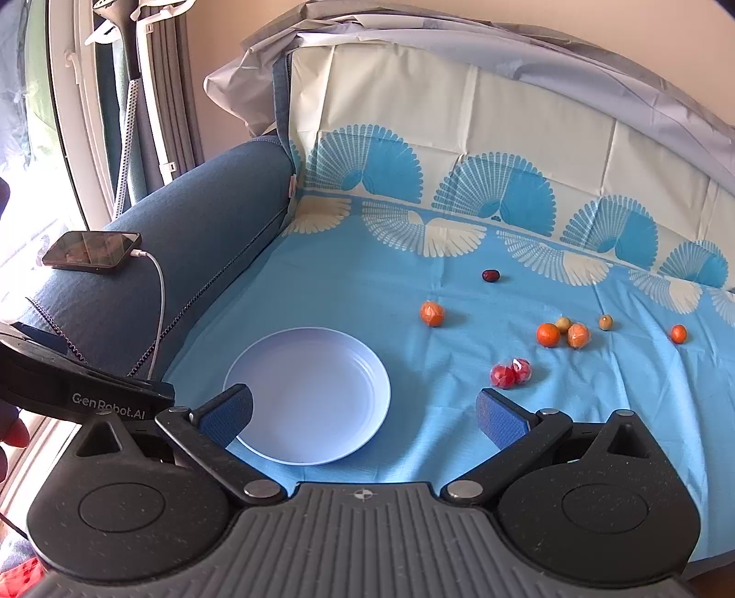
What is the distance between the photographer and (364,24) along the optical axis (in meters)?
0.548

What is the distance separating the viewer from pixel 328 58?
0.599 m

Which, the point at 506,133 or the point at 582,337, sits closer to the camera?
the point at 582,337

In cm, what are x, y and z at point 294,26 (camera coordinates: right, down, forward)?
(-15.8, -62.3, 55.9)

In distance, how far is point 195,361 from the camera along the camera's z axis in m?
0.416

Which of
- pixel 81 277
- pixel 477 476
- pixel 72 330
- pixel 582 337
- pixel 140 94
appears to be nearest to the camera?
pixel 477 476

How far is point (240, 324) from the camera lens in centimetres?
47.7

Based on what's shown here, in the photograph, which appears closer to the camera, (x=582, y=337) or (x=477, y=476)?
(x=477, y=476)

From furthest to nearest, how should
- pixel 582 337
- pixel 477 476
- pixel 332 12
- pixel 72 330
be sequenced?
pixel 332 12, pixel 582 337, pixel 72 330, pixel 477 476

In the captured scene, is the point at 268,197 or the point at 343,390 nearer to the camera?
the point at 343,390

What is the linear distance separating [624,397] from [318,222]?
2.231 feet

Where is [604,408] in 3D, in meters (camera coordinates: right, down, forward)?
(0.333, 0.138, 0.380)

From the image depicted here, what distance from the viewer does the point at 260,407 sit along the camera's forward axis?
382 millimetres

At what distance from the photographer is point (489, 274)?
1.887 feet

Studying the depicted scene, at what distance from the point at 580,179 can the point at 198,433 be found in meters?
0.779

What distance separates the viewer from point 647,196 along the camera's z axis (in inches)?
21.50

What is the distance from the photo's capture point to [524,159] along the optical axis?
60.9 centimetres

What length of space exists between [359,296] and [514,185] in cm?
40.9

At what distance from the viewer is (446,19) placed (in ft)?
1.728

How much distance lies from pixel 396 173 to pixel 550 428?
2.267ft

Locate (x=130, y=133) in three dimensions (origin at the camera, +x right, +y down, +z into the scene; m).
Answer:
(-0.565, -0.420, 0.603)

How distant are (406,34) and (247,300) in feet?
1.929

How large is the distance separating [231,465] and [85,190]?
125.5 cm
